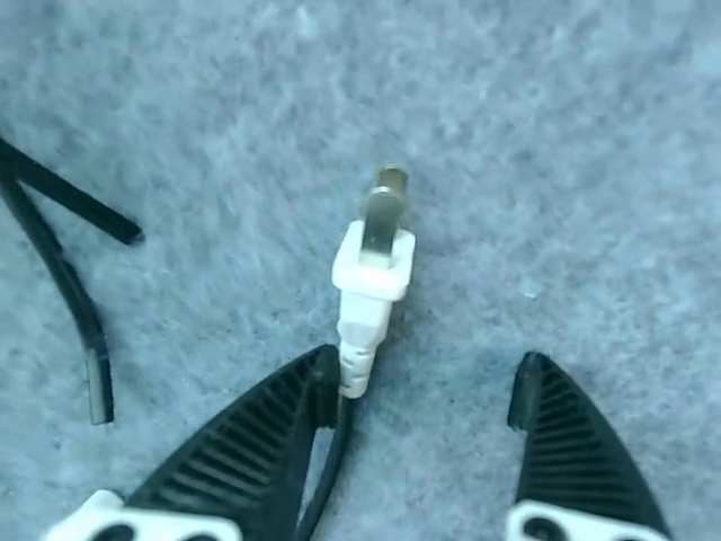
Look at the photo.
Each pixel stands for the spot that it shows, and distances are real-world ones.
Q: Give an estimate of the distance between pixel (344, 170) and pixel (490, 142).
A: As the crow flies, pixel (344, 170) to pixel (490, 142) is 30 mm.
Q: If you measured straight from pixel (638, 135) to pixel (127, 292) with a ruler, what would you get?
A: A straight line from pixel (638, 135) to pixel (127, 292) would be 117 mm long.
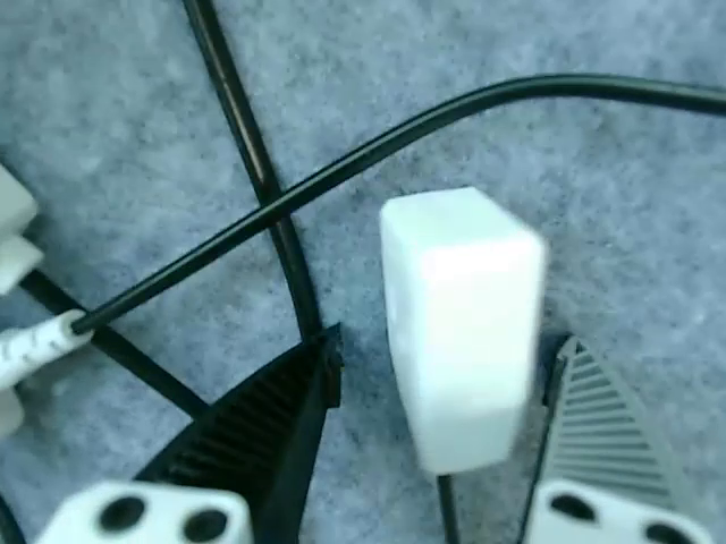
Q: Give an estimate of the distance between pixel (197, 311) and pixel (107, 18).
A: As the crow flies, pixel (197, 311) to pixel (107, 18) is 74 mm.
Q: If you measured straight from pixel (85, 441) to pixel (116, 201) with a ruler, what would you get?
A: A straight line from pixel (85, 441) to pixel (116, 201) would be 80 mm long.
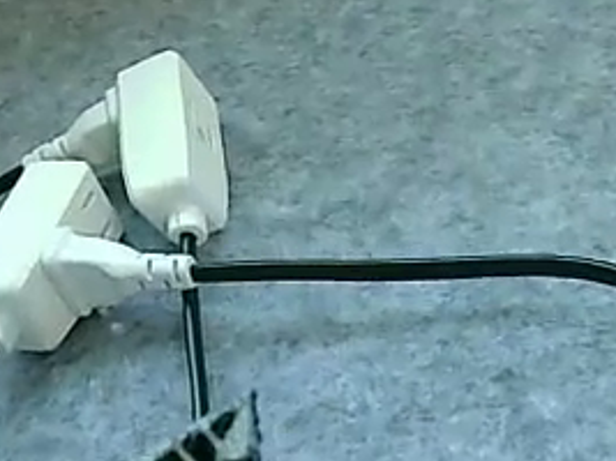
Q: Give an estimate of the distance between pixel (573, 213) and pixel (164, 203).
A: As the crow flies, pixel (573, 213) to pixel (164, 203) is 105 mm.
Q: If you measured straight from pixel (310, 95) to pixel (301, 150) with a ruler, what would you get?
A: A straight line from pixel (310, 95) to pixel (301, 150) would be 23 mm long.
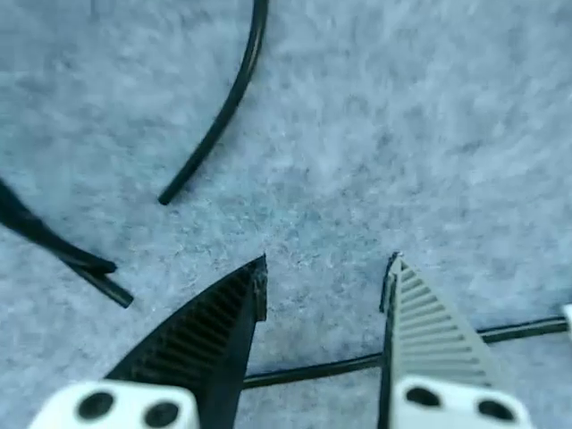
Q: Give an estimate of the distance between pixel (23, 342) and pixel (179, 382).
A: As the crow flies, pixel (23, 342) to pixel (179, 382) is 88 mm.
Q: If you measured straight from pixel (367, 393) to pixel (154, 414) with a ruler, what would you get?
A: A straight line from pixel (367, 393) to pixel (154, 414) would be 95 mm long.
